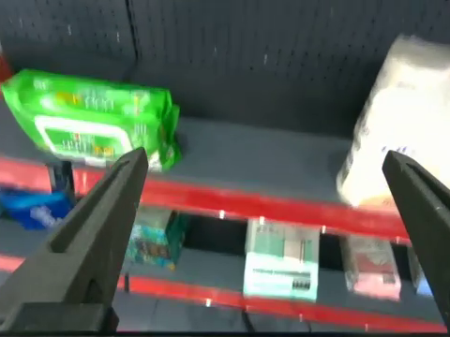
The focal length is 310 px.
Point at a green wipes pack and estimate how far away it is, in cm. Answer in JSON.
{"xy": [90, 118], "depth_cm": 36.4}
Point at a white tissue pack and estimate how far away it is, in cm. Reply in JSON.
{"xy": [432, 122], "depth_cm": 30.6}
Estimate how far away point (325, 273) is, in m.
0.779
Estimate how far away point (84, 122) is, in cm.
36.4
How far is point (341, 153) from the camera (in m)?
0.495
